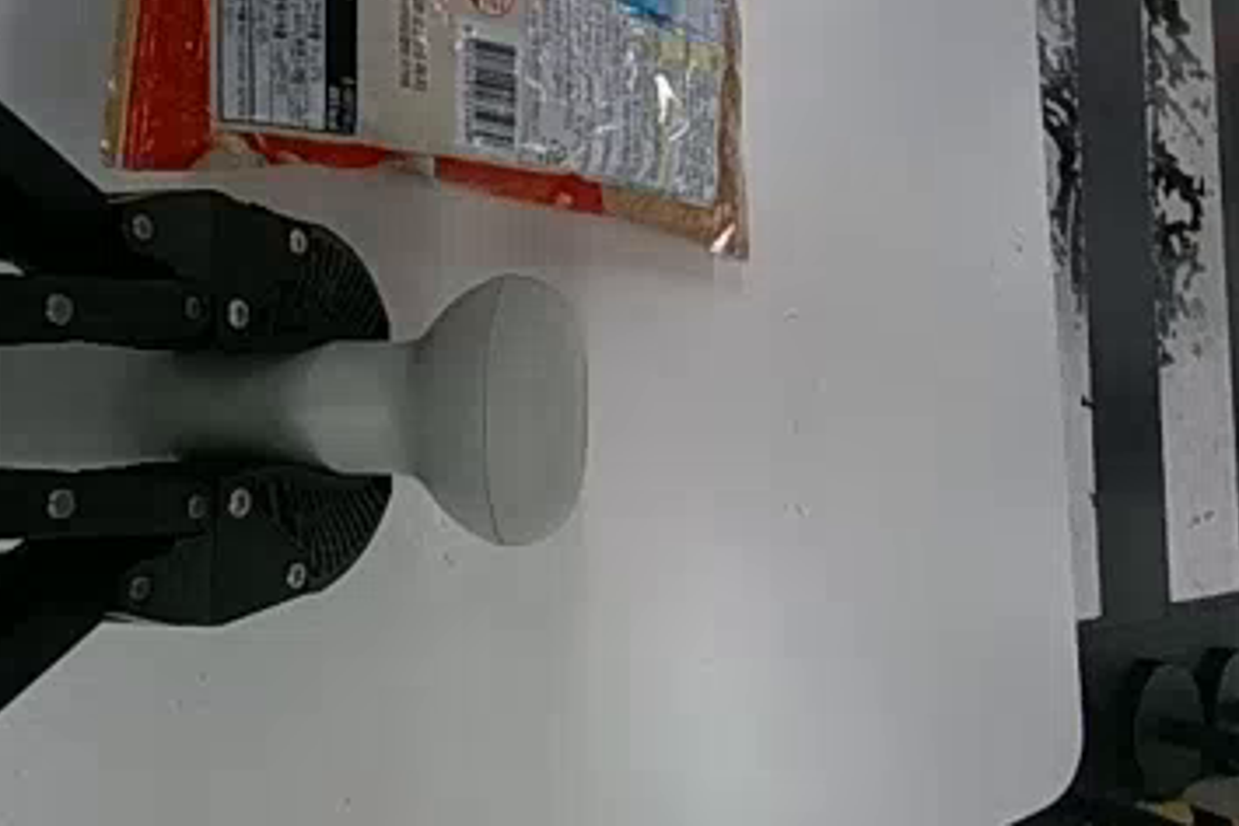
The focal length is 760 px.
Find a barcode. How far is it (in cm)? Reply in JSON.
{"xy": [488, 68], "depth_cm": 23.3}
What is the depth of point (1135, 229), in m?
1.977
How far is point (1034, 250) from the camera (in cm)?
45.6
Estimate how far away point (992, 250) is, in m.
0.435
